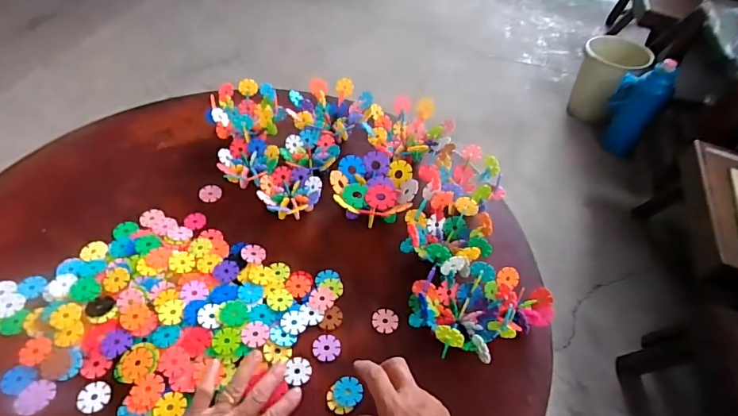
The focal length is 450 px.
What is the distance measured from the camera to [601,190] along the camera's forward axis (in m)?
1.376

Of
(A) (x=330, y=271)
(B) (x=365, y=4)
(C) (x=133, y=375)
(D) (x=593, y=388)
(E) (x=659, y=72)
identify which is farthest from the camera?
(B) (x=365, y=4)

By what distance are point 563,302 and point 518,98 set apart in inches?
31.63

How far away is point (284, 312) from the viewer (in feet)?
1.805

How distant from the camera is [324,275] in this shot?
591 mm

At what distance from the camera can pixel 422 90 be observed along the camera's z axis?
1.771 meters

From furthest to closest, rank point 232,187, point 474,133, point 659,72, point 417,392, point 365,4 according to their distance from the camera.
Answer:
point 365,4 > point 474,133 > point 659,72 > point 232,187 > point 417,392

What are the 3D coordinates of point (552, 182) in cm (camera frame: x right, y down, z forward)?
(54.5, -7.6, 134.0)

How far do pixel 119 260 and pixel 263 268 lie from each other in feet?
0.598

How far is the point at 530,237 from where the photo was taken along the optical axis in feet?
4.282

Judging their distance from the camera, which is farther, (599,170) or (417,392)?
(599,170)

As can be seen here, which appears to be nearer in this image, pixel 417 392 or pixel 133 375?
pixel 417 392

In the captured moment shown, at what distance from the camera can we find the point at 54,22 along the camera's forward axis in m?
1.805

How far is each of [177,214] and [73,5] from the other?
1788 mm

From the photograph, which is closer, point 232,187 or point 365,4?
point 232,187

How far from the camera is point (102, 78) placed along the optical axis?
1.607 m

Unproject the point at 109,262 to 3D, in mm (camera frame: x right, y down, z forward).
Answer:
(-331, 69, 576)

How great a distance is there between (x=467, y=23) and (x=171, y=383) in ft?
6.476

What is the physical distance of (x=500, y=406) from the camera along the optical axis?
48.9 centimetres

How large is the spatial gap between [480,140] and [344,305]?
112.0cm

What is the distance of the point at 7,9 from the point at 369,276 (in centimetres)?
210.0

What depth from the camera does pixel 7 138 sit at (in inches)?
58.03

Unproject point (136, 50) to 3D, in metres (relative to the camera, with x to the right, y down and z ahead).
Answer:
(-0.869, -0.588, 1.686)
